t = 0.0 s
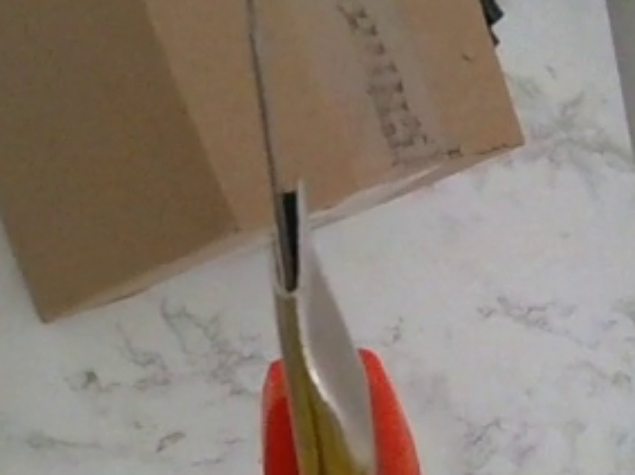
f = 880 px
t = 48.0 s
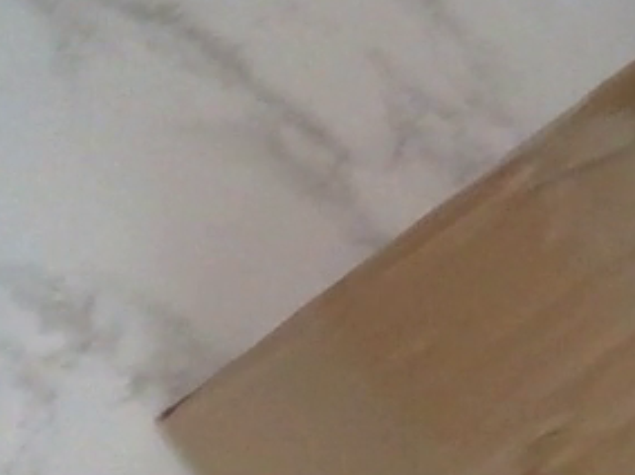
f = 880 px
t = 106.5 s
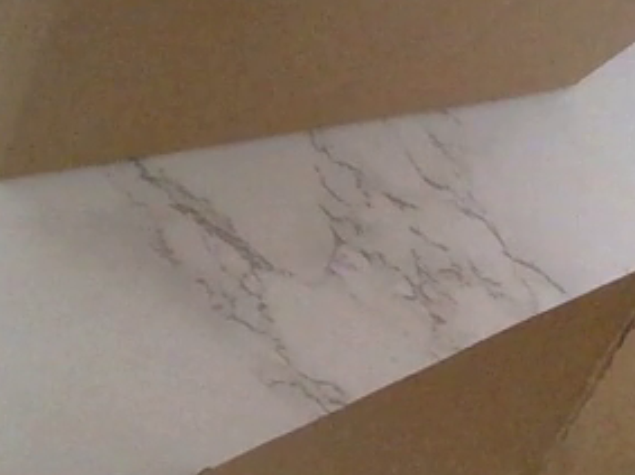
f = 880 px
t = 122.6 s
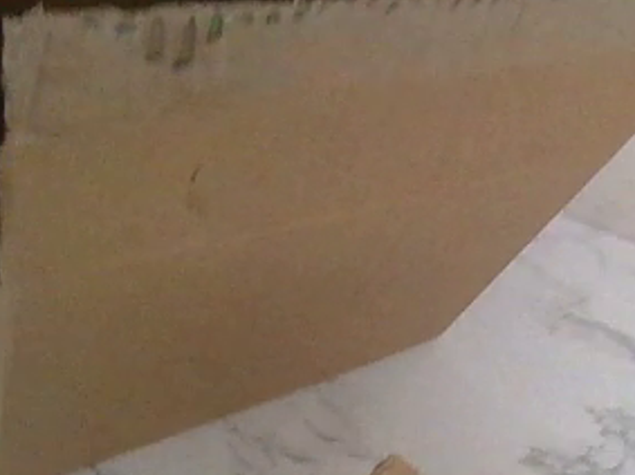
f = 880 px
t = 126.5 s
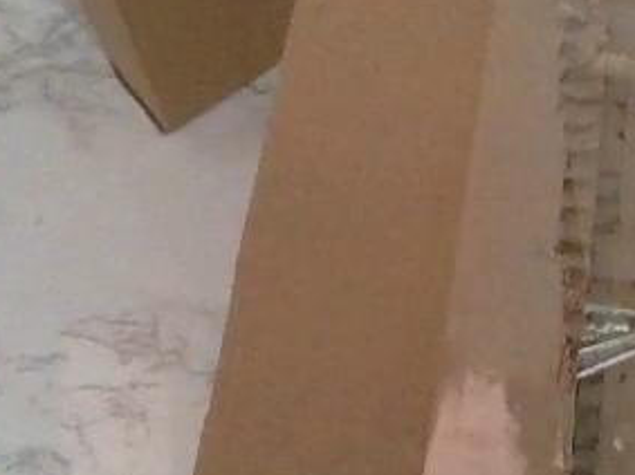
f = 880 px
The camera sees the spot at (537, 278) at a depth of 162 millimeters.
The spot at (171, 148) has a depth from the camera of 377 millimeters.
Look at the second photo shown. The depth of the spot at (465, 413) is 164 millimeters.
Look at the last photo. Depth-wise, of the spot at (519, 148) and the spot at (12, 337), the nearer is the spot at (519, 148).
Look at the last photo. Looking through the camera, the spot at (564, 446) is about 149 millimeters away.
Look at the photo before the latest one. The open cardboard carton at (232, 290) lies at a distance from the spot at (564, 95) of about 118 millimeters.
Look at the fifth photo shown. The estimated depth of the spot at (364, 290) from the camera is 165 millimeters.
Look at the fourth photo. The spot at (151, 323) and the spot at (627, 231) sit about 366 millimeters from each other.
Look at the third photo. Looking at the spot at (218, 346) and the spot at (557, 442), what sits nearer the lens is the spot at (557, 442).
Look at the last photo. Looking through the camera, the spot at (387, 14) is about 191 millimeters away.
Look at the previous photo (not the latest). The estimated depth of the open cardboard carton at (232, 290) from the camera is 263 millimeters.
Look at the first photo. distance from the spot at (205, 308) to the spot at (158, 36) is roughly 197 millimeters
